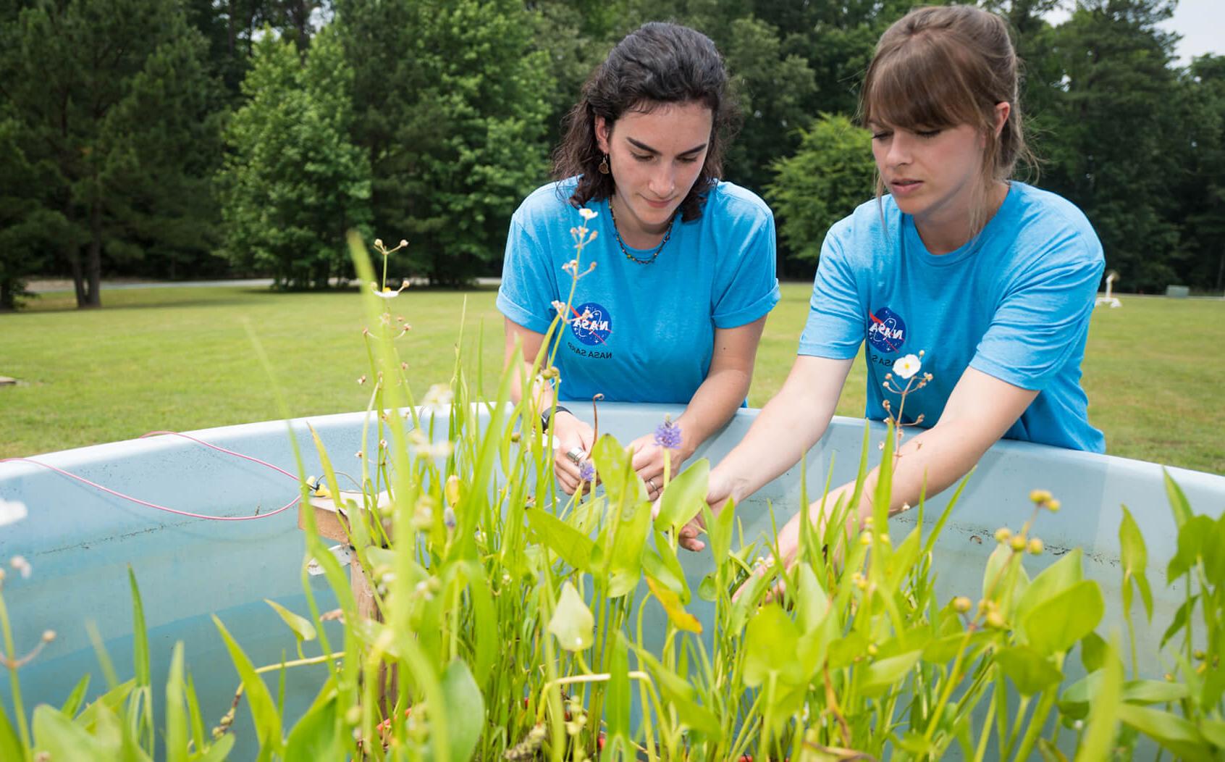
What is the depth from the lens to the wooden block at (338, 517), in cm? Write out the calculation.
Edge pixels: (297, 521), (390, 521)
Real size across the view ≈ 12.7 cm
Apparent size = 390 - 297 = 93 px
Focal length ≈ 890 px
Depth = focal length × real size / apparent size = 890 × 12.7 / 93 = 121.5 cm
